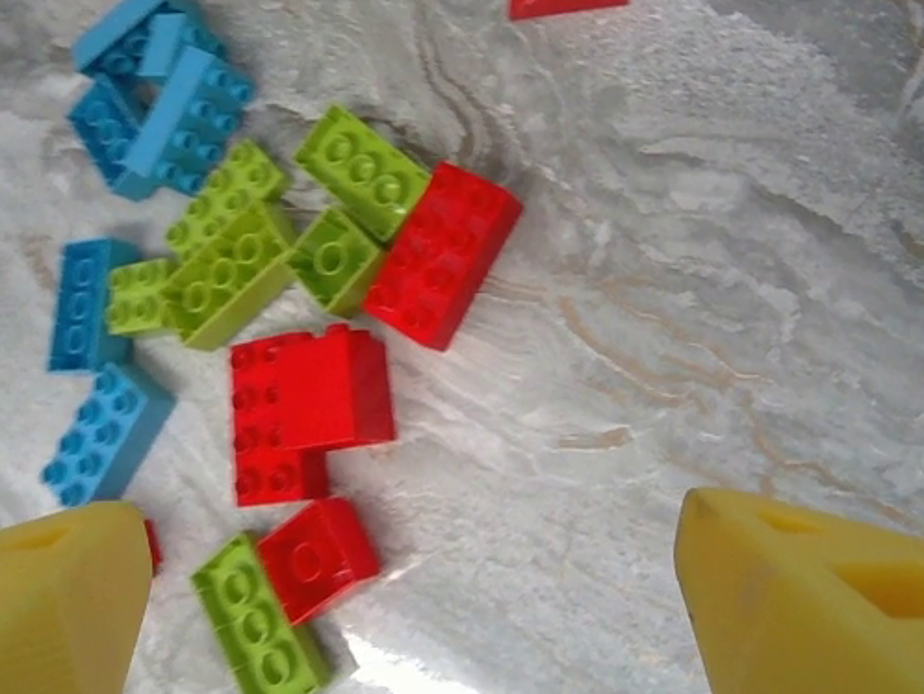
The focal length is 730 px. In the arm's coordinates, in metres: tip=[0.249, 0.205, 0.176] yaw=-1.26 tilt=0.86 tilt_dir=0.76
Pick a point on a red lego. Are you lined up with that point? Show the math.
Red lego: at (316, 555)
Going straight down, the gripper lands at: (641, 501)
Error right in the image ≈ -0.110 m
Error up in the image ≈ -0.016 m
Image right, in the arm's axes = (cos(yaw), sin(yaw)) = (cos(-1.26), sin(-1.26)) = (0.306, -0.952)
Image up, in the arm's axes = (-sin(yaw), cos(yaw)) = (0.952, 0.306)
Move = error right · image right + error up · image up = -0.110 · (0.306, -0.952) + (-0.016) · (0.952, 0.306) = (-0.049, 0.100) m
Goal = tip + move = (0.249, 0.205) + (-0.049, 0.100) = (0.200, 0.305) m
Distance to move = √((-0.049)² + 0.100²) = 0.111 m
Lined up (within 0.02 m)? 0.111 ≥ 0.02, so no
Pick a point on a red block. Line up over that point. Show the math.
Red block: at (451, 236)
Going straight down, the gripper lands at: (641, 501)
Error right in the image ≈ -0.051 m
Error up in the image ≈ 0.092 m
Image right, in the arm's axes = (cos(yaw), sin(yaw)) = (cos(-1.26), sin(-1.26)) = (0.306, -0.952)
Image up, in the arm's axes = (-sin(yaw), cos(yaw)) = (0.952, 0.306)
Move = error right · image right + error up · image up = -0.051 · (0.306, -0.952) + 0.092 · (0.952, 0.306) = (0.072, 0.077) m
Goal = tip + move = (0.249, 0.205) + (0.072, 0.077) = (0.321, 0.282) m
Distance to move = √(0.072² + 0.077²) = 0.105 m
Lined up to begin with (within 0.02 m)? 0.105 ≥ 0.02, so no
